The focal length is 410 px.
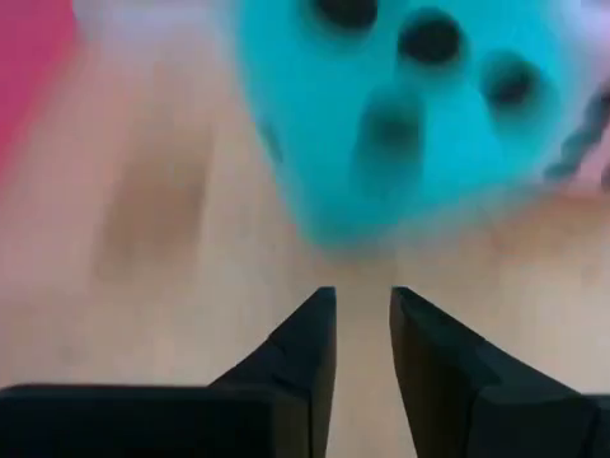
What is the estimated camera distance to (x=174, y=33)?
0.299 meters

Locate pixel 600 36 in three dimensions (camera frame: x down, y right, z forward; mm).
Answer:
(-74, 113, 152)

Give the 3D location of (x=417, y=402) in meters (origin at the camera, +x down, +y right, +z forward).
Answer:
(0.035, 0.023, 0.082)

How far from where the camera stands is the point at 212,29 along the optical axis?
0.304 m

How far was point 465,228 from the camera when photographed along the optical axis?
0.203 metres

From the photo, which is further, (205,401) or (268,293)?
(268,293)

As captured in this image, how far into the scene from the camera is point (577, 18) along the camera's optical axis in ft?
0.511

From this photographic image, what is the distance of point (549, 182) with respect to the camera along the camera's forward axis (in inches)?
8.15

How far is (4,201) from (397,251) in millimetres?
203

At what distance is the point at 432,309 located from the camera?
0.089 metres

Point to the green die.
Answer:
[399,102]

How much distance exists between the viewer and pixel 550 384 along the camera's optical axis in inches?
2.34

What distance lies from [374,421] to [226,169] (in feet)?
0.490

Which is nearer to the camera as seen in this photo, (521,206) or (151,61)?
(521,206)

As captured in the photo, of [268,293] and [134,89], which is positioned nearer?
[268,293]

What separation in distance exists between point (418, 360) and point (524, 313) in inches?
4.83

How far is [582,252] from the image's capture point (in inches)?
7.62

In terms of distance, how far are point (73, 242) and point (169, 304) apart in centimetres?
6.3
